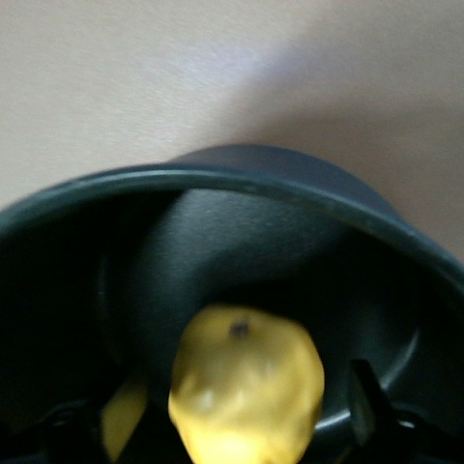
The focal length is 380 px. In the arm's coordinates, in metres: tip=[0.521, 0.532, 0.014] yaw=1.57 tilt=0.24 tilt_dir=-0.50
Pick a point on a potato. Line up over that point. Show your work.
Potato: at (249, 382)
Spot straight below the gripper: (250, 369)
Gap right in the picture: about 0.005 m
Gap up in the picture: about 0.016 m (measured in the arm's xy plane; from this camera angle, the point appears below the landing spot)
Picture right, in the arm's axes = (cos(yaw), sin(yaw)) = (cos(1.57), sin(1.57)) = (0.001, 1.000)
Picture up, in the arm's axes = (-sin(yaw), cos(yaw)) = (-1.000, 0.001)
Move = gap right * picture right + gap up * picture up = 0.005 * (0.001, 1.000) + 0.016 * (-1.000, 0.001) = (-0.016, 0.005) m
Goal = tip + move = (0.521, 0.532) + (-0.016, 0.005) = (0.505, 0.537) m
Distance to move = sqrt((-0.016)^2 + 0.005^2) = 0.017 m
Lined up before moving (within 0.02 m)? 0.017 < 0.02, so yes
